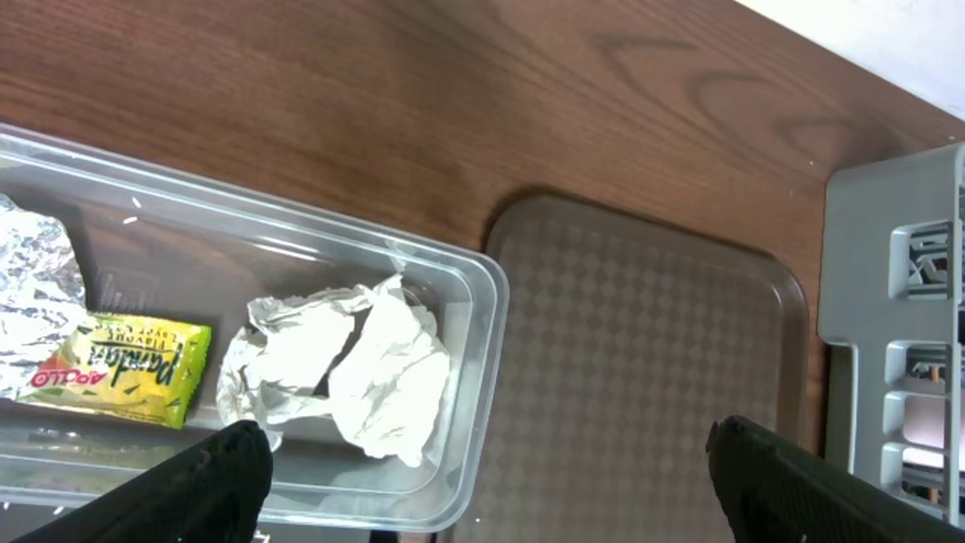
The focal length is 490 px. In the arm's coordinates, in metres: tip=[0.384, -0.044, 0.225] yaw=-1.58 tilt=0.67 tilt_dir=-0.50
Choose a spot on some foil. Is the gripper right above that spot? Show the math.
Foil: pixel (41, 281)
Where the gripper would land: (362, 371)
Error right in the picture: about -0.161 m
Error up in the picture: about 0.047 m
Picture right, in the arm's axes = (cos(yaw), sin(yaw)) = (cos(-1.58), sin(-1.58)) = (-0.009, -1.000)
Picture up, in the arm's axes = (-sin(yaw), cos(yaw)) = (1.000, -0.009)
Move = error right * picture right + error up * picture up = -0.161 * (-0.009, -1.000) + 0.047 * (1.000, -0.009) = (0.048, 0.161) m
Goal = tip + move = (0.384, -0.044) + (0.048, 0.161) = (0.432, 0.117) m
Distance to move = sqrt(0.048^2 + 0.161^2) = 0.168 m
Lined up (within 0.02 m)? 0.168 >= 0.02, so no
